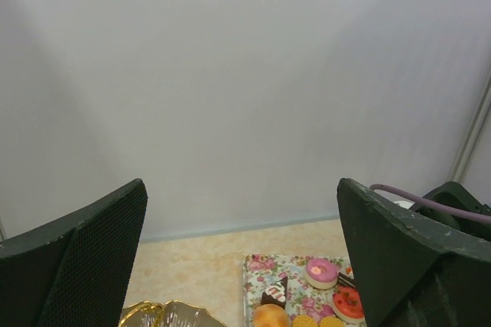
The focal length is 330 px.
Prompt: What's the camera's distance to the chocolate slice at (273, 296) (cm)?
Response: About 61.6 cm.

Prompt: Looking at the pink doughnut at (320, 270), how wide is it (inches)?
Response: About 2.6 in.

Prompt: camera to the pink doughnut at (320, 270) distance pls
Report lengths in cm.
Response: About 68.4 cm.

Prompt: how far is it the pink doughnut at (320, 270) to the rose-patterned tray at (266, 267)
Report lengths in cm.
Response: About 11.6 cm.

